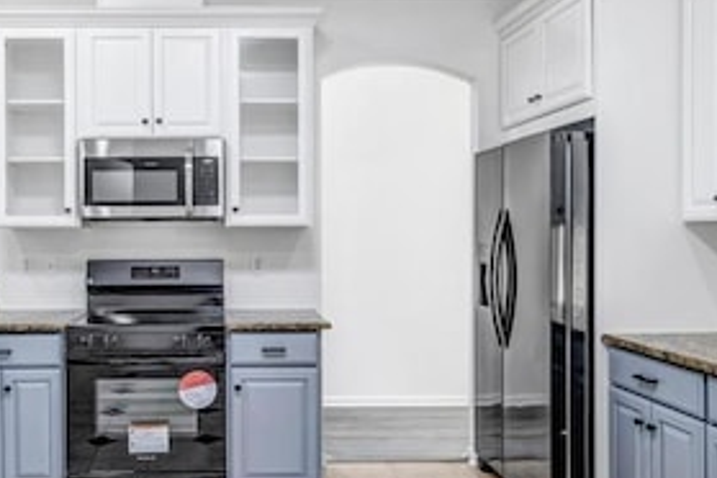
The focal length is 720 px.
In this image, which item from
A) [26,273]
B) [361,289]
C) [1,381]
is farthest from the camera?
[361,289]

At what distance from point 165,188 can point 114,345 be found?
80 centimetres

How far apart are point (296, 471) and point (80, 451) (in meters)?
1.00

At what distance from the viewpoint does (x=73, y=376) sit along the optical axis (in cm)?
311

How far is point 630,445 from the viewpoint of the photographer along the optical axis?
3020 mm

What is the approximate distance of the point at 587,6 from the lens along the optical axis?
10.5 feet

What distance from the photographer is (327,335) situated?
518 centimetres

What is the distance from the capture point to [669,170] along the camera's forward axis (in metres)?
3.21

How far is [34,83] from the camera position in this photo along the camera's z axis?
353 cm

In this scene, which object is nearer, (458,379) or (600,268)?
(600,268)

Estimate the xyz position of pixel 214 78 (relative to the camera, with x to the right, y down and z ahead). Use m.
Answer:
(-0.72, -0.79, 3.48)

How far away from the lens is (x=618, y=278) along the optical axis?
3148 millimetres

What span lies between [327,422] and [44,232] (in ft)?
7.45

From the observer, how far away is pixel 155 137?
345 cm

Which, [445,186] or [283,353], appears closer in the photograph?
[283,353]

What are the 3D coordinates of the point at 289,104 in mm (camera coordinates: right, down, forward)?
(-377, -687, 3685)

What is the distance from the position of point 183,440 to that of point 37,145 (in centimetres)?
171

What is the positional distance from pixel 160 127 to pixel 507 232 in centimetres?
175

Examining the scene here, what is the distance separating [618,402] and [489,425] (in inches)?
40.2

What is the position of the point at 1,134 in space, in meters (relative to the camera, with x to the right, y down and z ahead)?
(-1.79, -0.52, 3.37)

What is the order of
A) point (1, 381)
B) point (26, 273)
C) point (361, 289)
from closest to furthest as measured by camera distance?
1. point (1, 381)
2. point (26, 273)
3. point (361, 289)

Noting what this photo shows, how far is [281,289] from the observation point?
3949 millimetres

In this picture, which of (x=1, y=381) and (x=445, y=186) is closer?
(x=1, y=381)
